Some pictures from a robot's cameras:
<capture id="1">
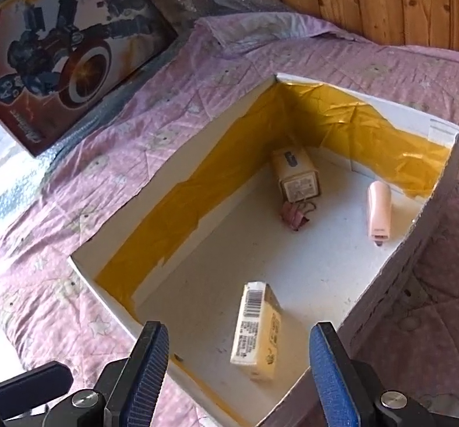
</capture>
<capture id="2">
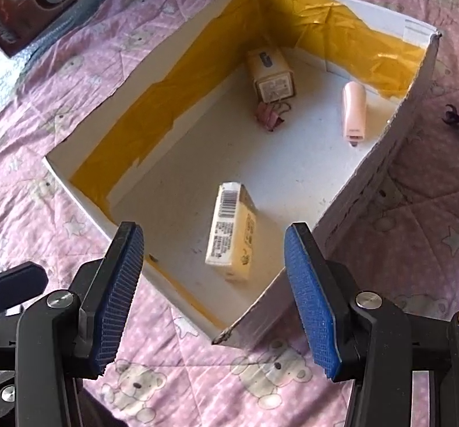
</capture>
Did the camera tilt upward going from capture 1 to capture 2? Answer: no
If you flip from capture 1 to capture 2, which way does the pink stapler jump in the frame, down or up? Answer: up
